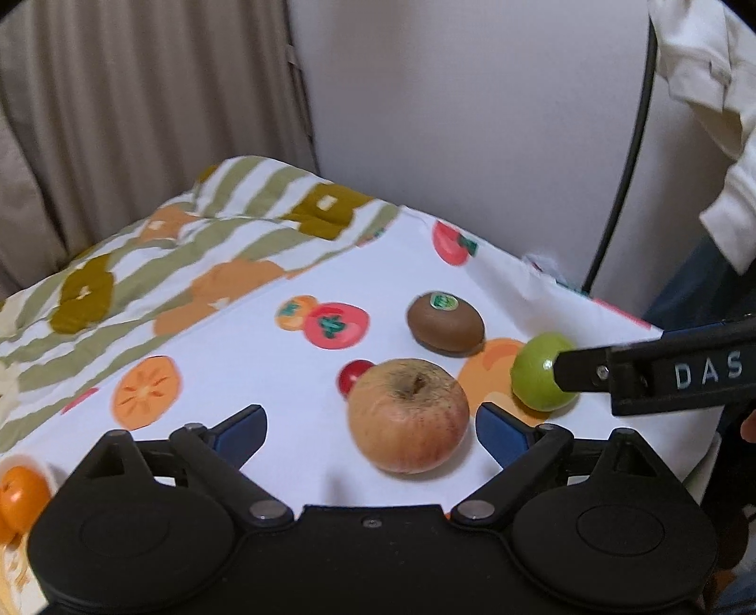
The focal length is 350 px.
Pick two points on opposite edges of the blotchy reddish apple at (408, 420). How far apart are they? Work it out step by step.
Real size: about 7.0 cm
Edges: (405, 358), (411, 474)
Size in pixels = sqrt((411 - 405)^2 + (474 - 358)^2) = 116 px
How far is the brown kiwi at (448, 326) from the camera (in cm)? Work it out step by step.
Real size: about 6.8 cm
Edges: (409, 306), (483, 344)
Size in pixels = sqrt((483 - 409)^2 + (344 - 306)^2) = 83 px
Depth = focal length * real size / size in pixels = 350 * 6.8 / 83 = 28.7 cm
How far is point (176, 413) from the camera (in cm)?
26.3
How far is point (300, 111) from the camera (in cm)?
118.2
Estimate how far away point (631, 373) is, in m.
0.072
